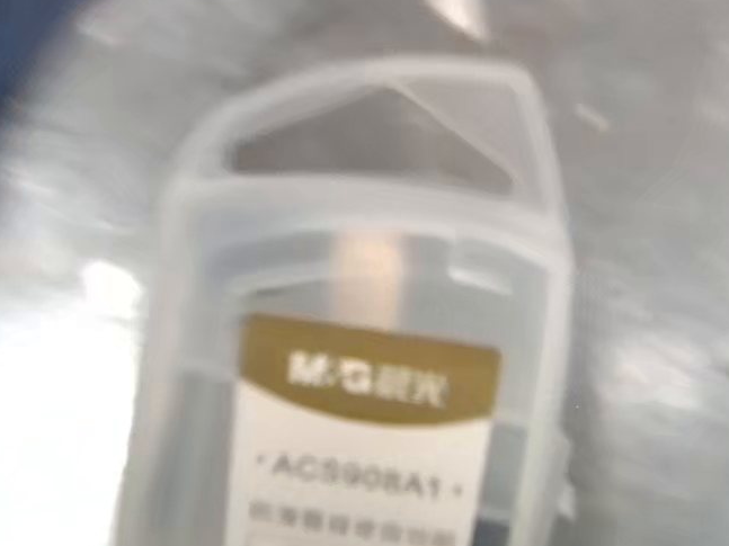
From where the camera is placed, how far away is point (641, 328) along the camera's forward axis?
0.091m

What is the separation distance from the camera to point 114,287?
3.54 inches

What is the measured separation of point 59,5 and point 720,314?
8.0cm

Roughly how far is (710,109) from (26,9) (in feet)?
0.238

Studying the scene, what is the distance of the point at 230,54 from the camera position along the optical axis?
81 mm

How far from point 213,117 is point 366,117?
0.056 feet

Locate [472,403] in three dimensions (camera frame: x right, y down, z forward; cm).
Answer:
(1.0, 1.1, 7.5)

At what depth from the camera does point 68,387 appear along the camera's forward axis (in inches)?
3.72

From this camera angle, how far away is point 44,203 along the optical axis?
3.41 inches

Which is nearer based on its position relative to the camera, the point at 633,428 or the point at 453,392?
the point at 453,392

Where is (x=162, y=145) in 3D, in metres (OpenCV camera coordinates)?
(-0.023, -0.014, 0.084)

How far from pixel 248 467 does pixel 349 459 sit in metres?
0.010

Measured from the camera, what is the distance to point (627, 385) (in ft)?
0.305

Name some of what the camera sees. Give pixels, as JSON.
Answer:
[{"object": "clear case", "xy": [361, 431]}]

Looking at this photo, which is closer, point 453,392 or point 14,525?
point 453,392

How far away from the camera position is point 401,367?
74mm

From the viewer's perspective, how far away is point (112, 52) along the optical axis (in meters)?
0.081
